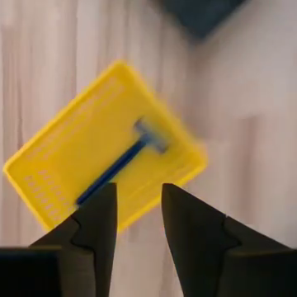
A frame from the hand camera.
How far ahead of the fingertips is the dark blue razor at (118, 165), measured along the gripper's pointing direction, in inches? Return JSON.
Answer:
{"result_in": 6}
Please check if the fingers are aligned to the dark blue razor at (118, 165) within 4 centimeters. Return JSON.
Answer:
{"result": false}
